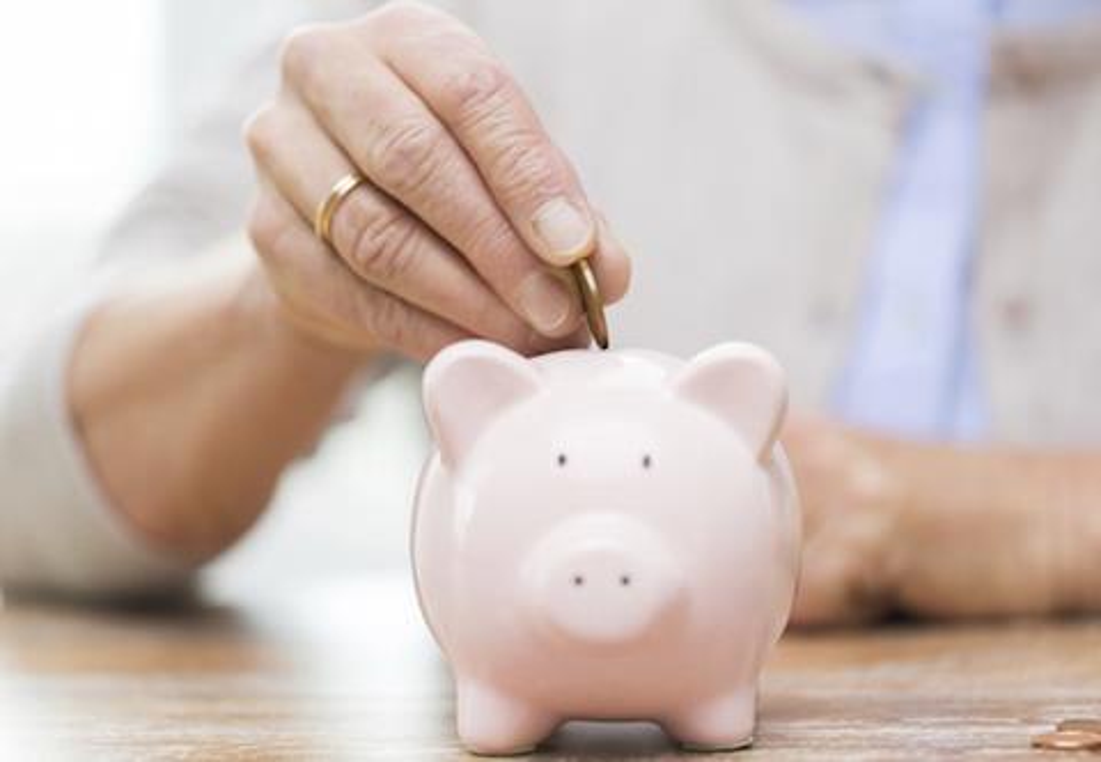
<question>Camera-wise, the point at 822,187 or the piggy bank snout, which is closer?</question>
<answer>The piggy bank snout</answer>
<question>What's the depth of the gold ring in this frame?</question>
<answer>27.3 inches</answer>
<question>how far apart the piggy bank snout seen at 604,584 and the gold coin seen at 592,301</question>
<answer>3.5 inches</answer>
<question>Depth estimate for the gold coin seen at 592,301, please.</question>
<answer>25.5 inches</answer>
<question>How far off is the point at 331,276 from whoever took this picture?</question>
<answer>28.3 inches</answer>
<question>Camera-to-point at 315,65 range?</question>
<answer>27.9 inches</answer>
